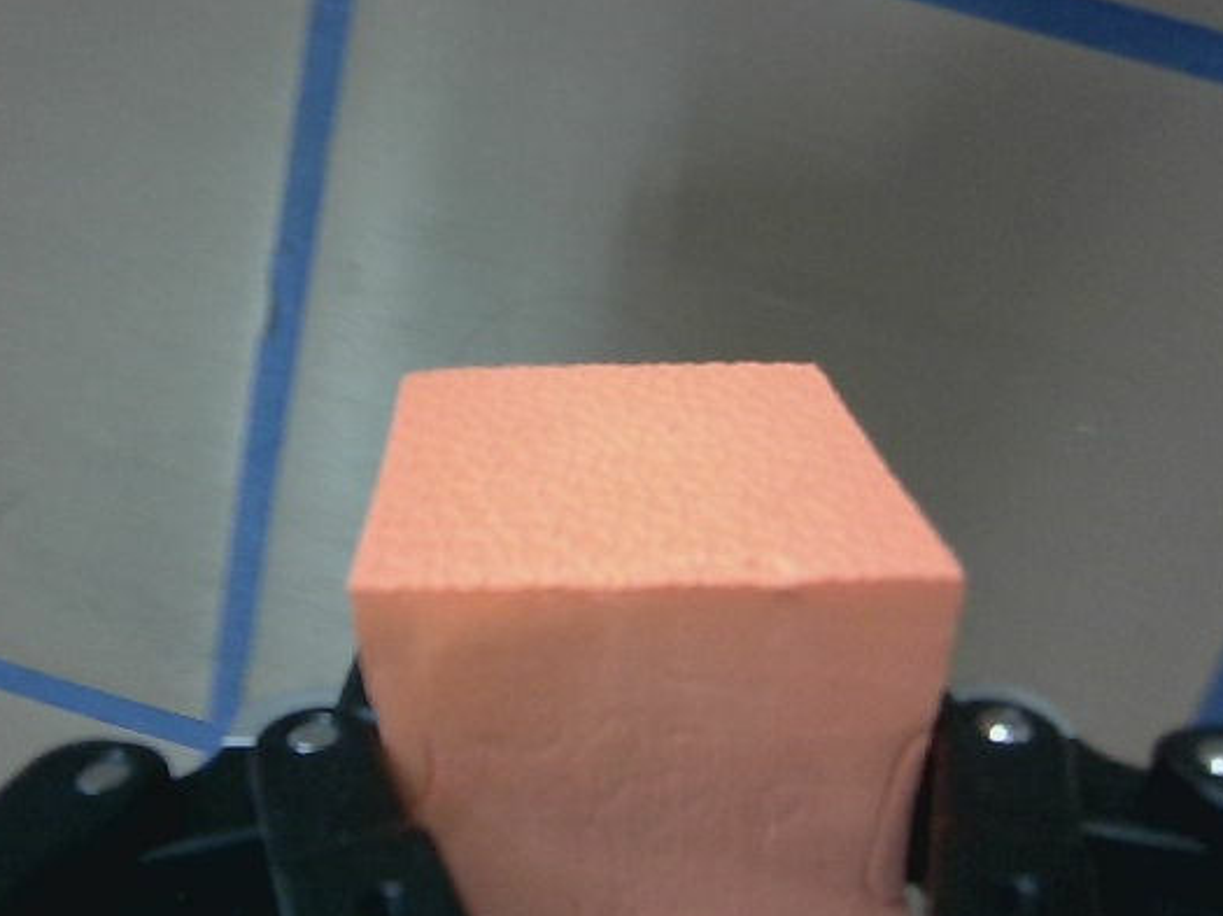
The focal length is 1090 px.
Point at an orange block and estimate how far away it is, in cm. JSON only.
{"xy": [655, 600], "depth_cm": 10.7}
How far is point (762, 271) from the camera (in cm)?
25.3
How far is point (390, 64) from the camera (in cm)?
25.3
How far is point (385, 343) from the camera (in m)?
0.274
